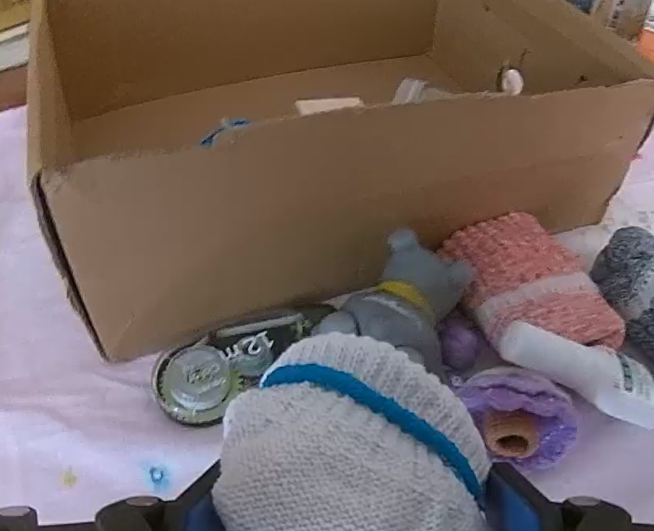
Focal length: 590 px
the surface at (640, 132) depth (from camera): 274 mm
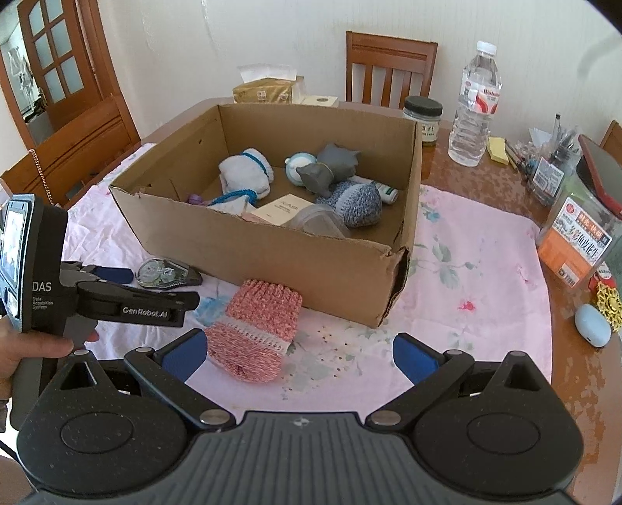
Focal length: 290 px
the surface at (191, 313) depth (from camera): 269 mm
